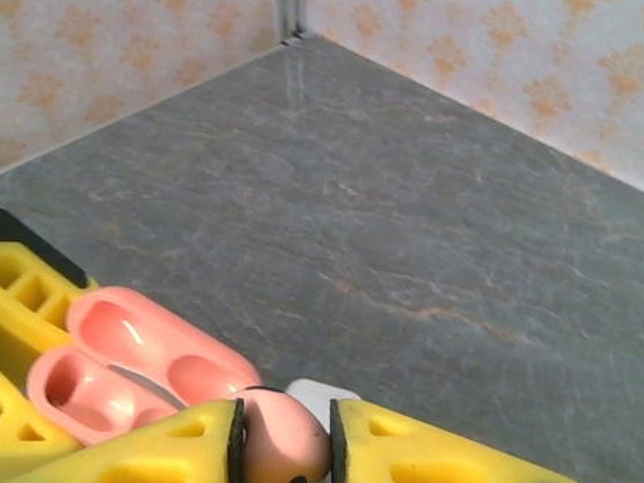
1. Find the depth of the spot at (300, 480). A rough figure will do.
85 mm
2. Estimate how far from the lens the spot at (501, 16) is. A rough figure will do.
628 mm
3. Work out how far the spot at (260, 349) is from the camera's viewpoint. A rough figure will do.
454 mm
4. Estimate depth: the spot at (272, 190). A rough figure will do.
588 mm
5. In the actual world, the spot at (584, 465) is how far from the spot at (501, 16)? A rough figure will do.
469 mm
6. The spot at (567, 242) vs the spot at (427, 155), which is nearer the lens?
the spot at (567, 242)
